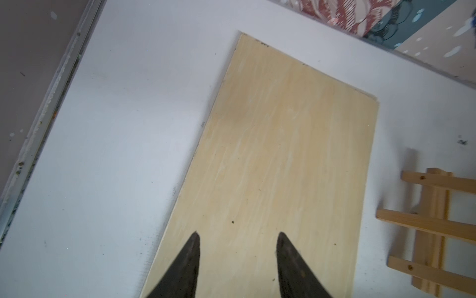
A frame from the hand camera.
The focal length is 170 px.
1. What's the fingertip-to-target distance if the target is the small bare wooden easel? A rough figure will do.
Approximately 32 centimetres
2. What's the fingertip-to-target distance if the target is the plywood board near (276, 175)? A rough figure will do.
Approximately 19 centimetres
